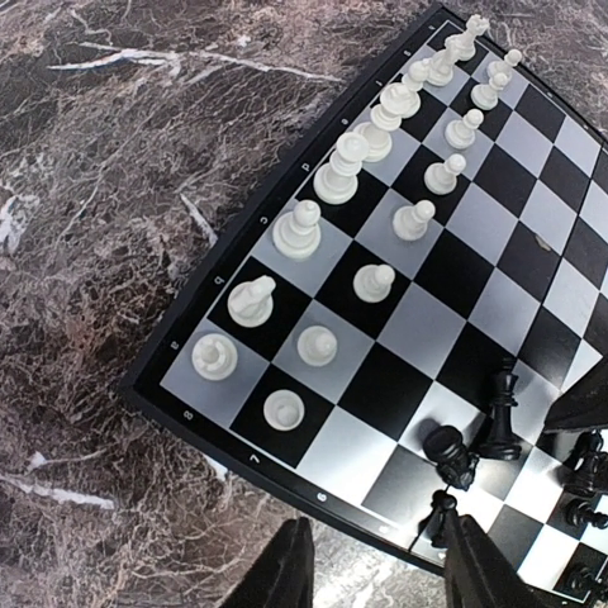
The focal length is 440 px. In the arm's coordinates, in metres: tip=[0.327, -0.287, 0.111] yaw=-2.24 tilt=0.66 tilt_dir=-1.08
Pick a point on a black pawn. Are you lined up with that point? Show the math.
Black pawn: pixel (580, 513)
Going straight down, the gripper lands at: (319, 473)
Error right in the image ≈ 0.133 m
Error up in the image ≈ -0.038 m
Image right, in the arm's axes = (cos(yaw), sin(yaw)) = (cos(-2.24), sin(-2.24)) = (-0.620, -0.784)
Image up, in the arm's axes = (-sin(yaw), cos(yaw)) = (0.784, -0.620)
Move = error right · image right + error up · image up = 0.133 · (-0.620, -0.784) + (-0.038) · (0.784, -0.620) = (-0.112, -0.081) m
Target = tip + move = (0.327, -0.287) + (-0.112, -0.081) = (0.215, -0.368) m
Length of the move = √((-0.112)² + (-0.081)²) = 0.138 m
Lined up (within 0.02 m)? 0.138 ≥ 0.02, so no
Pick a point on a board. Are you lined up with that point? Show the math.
Board: pixel (536, 259)
Going straight down, the gripper lands at: (319, 473)
Error right in the image ≈ 0.110 m
Error up in the image ≈ 0.097 m
Image right, in the arm's axes = (cos(yaw), sin(yaw)) = (cos(-2.24), sin(-2.24)) = (-0.620, -0.784)
Image up, in the arm's axes = (-sin(yaw), cos(yaw)) = (0.784, -0.620)
Move = error right · image right + error up · image up = 0.110 · (-0.620, -0.784) + 0.097 · (0.784, -0.620) = (0.008, -0.146) m
Target = tip + move = (0.327, -0.287) + (0.008, -0.146) = (0.335, -0.433) m
Length of the move = √(0.008² + (-0.146)²) = 0.146 m
Lined up (within 0.02 m)? 0.146 ≥ 0.02, so no
